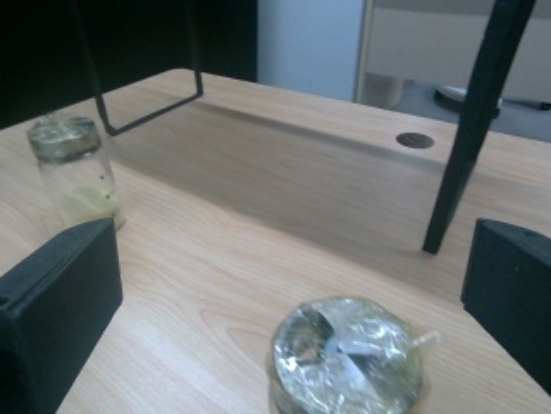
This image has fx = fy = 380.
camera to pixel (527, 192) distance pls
441 mm.
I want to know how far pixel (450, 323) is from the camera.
292 mm.
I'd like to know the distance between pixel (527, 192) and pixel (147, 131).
545 mm.
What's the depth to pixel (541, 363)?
77 mm.
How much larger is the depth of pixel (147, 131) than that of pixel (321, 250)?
253 mm.
